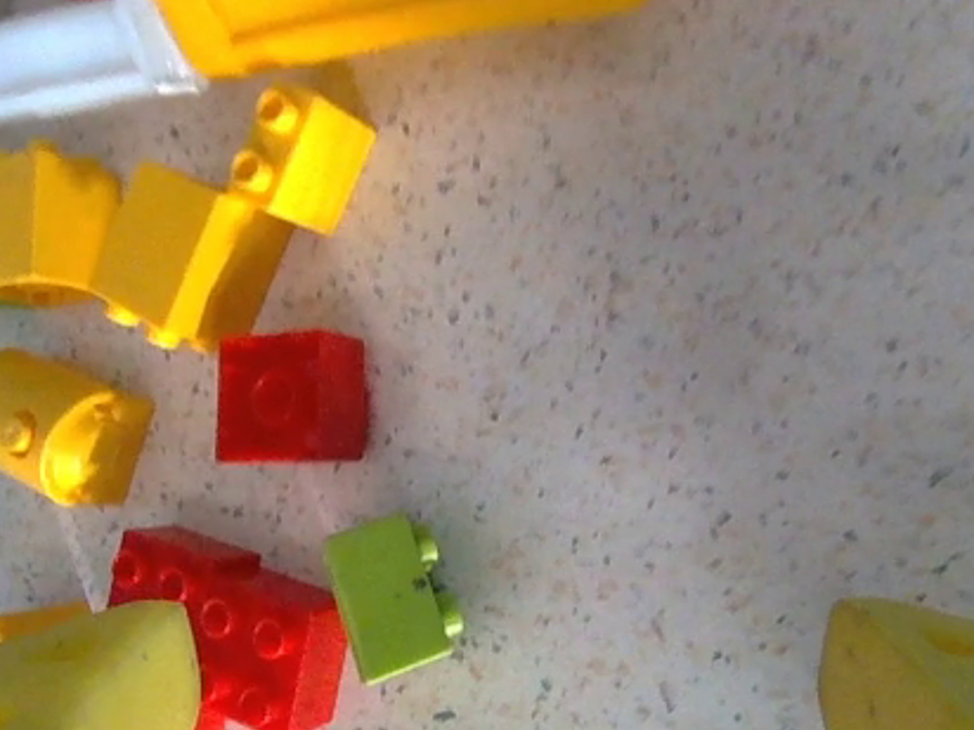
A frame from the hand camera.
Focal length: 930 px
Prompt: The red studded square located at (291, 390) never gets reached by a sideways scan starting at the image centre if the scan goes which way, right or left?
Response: right

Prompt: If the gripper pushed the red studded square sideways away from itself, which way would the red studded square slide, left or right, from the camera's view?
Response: left

